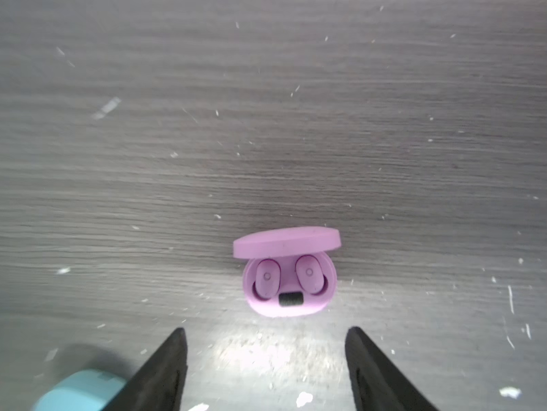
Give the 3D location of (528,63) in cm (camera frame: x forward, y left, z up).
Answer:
(16.1, -17.5, 9.1)

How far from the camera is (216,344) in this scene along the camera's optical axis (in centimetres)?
16.0

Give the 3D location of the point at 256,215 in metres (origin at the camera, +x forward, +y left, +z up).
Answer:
(0.163, 0.013, -0.007)

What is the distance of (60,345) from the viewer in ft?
0.538

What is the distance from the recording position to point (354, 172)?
0.530 feet

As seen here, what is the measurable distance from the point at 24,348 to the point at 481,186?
0.343m

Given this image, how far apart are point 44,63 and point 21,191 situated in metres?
0.092

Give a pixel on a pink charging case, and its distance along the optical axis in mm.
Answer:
[288, 281], 137 mm

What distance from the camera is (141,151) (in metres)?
0.168

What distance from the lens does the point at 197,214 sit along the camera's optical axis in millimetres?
164

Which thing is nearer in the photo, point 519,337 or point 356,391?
point 356,391

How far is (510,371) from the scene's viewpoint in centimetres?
15.2

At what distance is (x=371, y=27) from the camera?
166 mm

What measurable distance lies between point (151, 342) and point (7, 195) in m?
0.150

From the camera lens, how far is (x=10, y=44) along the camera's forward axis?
0.576 ft

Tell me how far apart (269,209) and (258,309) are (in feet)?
0.201

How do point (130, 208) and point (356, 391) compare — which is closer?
point (356, 391)
